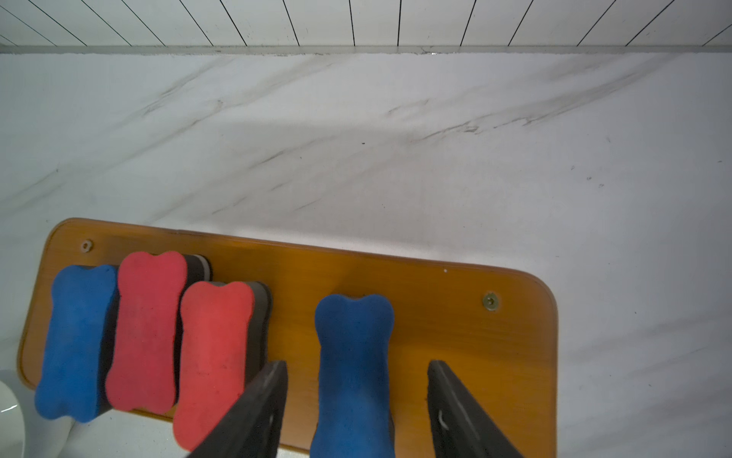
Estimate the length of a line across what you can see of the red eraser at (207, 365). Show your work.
True span ≈ 3.1 cm
Edges: (180, 363), (244, 368)
Span in pixels = sqrt((244 - 180)^2 + (368 - 363)^2) = 64 px
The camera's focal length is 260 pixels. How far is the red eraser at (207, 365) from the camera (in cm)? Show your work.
Depth = focal length * true span / span in pixels = 260 * 3.1 / 64 = 12.6 cm
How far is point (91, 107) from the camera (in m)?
0.361
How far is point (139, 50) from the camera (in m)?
0.373
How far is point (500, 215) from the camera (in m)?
0.278
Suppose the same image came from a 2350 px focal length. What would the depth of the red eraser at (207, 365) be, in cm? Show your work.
Depth = focal length * true span / span in pixels = 2350 * 3.1 / 64 = 113.8 cm
